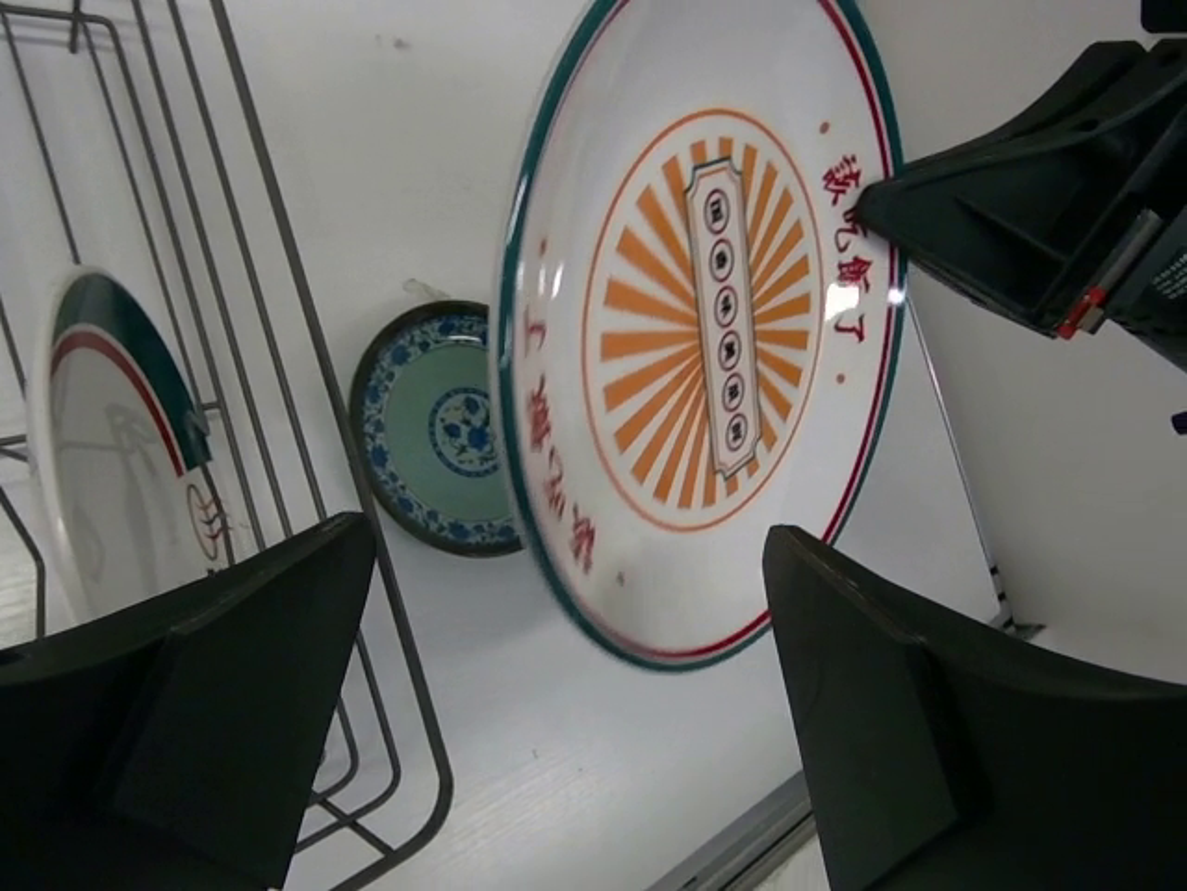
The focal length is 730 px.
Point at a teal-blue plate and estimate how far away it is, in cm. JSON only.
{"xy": [418, 390], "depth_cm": 41.5}
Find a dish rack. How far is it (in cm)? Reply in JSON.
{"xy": [182, 138], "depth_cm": 37.1}
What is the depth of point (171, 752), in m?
0.081
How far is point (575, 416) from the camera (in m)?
0.177
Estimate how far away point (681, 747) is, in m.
0.478
